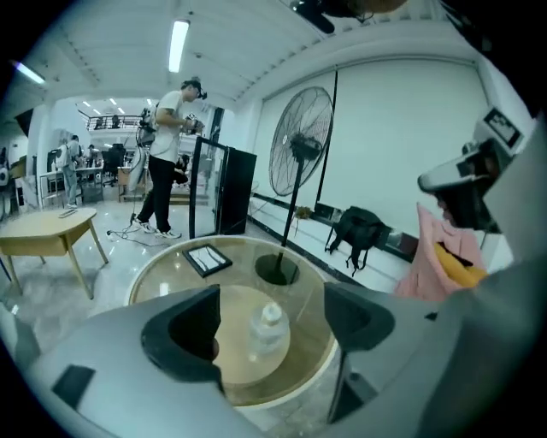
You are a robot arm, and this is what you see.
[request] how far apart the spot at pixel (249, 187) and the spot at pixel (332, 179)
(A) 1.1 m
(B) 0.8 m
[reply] (A)
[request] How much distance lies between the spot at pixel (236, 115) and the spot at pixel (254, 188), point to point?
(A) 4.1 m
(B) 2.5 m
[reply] (B)
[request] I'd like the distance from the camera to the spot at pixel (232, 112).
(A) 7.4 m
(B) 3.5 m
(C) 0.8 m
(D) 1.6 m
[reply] (B)
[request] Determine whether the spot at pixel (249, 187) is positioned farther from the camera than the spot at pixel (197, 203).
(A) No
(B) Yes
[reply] (B)
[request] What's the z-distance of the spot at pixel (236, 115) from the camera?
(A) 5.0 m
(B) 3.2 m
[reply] (B)
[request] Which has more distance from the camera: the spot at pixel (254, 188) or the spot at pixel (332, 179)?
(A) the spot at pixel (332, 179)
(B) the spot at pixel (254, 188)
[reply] (B)
